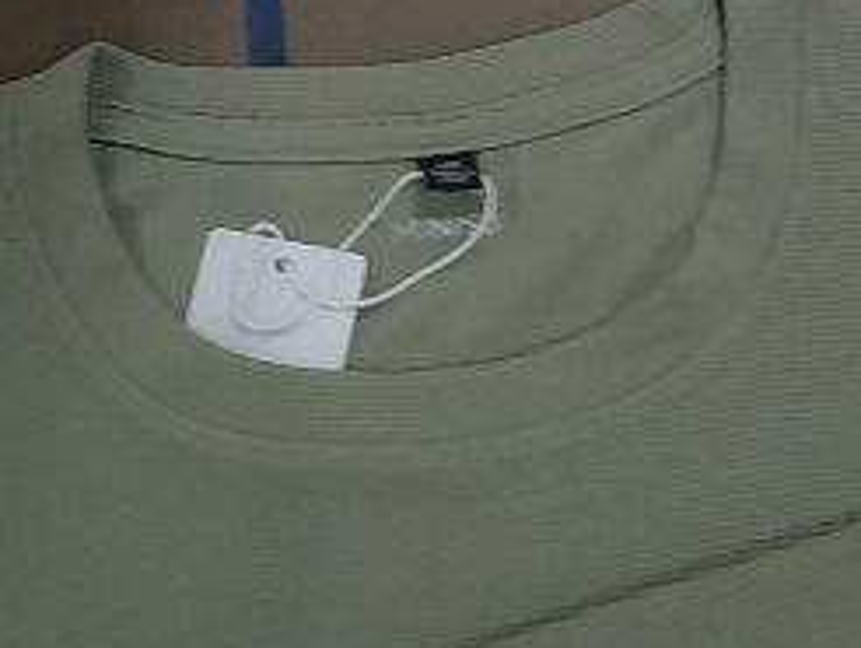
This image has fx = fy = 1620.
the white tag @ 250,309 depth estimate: 399 millimetres
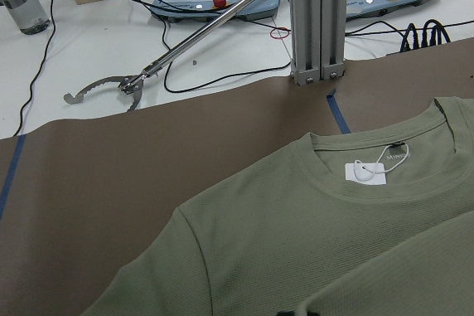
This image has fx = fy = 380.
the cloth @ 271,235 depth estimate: 365 millimetres
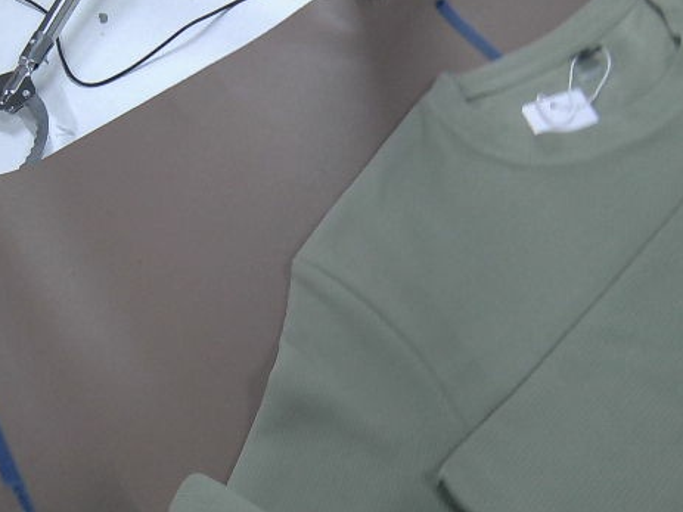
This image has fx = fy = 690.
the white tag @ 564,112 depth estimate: 442 millimetres
